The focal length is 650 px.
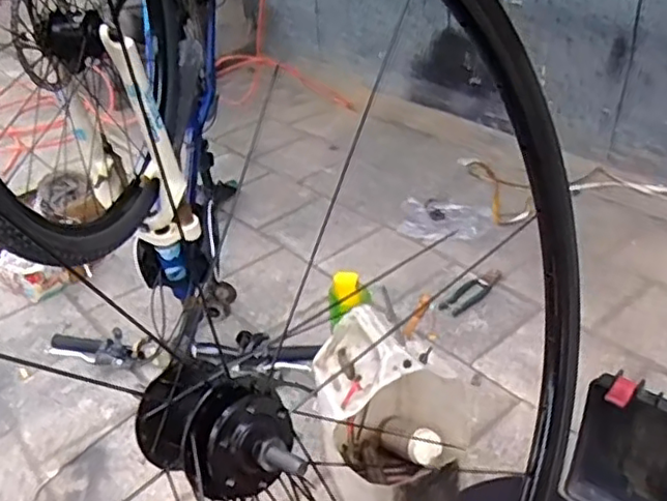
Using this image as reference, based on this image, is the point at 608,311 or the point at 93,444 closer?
the point at 93,444

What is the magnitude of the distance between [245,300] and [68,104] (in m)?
0.690

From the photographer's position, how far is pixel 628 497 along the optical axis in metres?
0.913

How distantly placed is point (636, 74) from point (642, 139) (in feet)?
0.565

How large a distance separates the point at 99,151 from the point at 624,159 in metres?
1.393

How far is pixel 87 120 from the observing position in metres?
1.007

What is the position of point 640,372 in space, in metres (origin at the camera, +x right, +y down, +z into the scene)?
(0.586, 0.232, 1.234)

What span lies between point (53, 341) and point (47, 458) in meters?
0.319

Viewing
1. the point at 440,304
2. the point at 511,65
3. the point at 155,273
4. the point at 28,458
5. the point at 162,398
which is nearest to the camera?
the point at 162,398

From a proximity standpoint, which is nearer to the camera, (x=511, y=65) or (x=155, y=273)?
(x=511, y=65)

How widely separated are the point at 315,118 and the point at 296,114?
0.077 m

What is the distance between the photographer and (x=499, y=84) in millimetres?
440

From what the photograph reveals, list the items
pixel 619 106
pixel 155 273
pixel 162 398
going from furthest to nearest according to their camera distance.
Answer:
pixel 619 106 → pixel 155 273 → pixel 162 398

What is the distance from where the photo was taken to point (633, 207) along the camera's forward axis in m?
1.717

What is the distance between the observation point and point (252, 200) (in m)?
1.865

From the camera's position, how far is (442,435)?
1.131 m

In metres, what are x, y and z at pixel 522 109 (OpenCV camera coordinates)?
(0.133, -0.099, 0.454)

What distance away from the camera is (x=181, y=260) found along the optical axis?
4.125ft

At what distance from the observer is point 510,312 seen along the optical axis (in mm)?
1422

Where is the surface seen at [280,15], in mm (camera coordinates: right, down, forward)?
(-212, -937, 2569)

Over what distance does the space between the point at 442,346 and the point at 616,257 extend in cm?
53.7

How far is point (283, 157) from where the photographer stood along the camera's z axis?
7.401 ft

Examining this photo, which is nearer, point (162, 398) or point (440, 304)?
point (162, 398)
